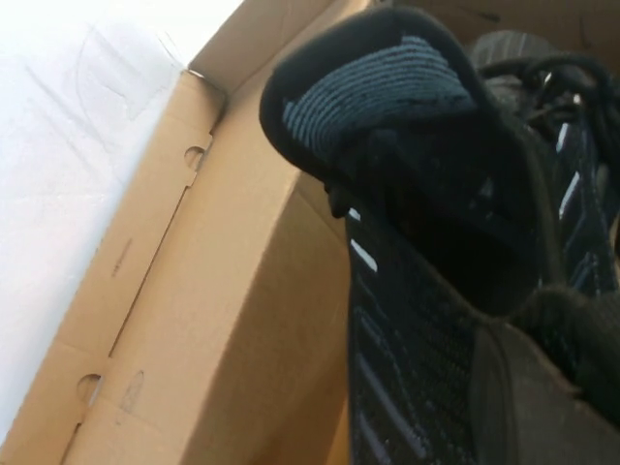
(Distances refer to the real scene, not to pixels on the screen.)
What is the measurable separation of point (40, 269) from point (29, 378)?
3.12 inches

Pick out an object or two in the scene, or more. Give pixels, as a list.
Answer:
- box wall (224, 321)

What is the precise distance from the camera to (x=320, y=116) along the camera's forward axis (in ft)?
0.49

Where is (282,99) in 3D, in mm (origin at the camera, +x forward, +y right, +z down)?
(146, -6, -36)

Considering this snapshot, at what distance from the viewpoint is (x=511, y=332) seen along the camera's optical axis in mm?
105

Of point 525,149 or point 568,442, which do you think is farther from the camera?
point 525,149

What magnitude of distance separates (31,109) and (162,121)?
0.350ft

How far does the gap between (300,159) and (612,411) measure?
0.10m

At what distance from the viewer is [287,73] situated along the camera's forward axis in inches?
5.56

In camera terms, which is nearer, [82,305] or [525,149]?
[525,149]

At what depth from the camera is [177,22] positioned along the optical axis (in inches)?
18.44

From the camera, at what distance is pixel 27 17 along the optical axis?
0.36 meters

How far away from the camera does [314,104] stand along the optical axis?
0.484ft

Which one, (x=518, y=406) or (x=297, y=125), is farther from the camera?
(x=297, y=125)

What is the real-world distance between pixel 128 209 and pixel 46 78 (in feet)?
0.35

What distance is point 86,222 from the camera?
0.43 meters

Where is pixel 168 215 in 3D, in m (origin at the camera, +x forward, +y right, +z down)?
(0.458, -0.108, -0.023)

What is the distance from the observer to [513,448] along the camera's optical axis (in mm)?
72
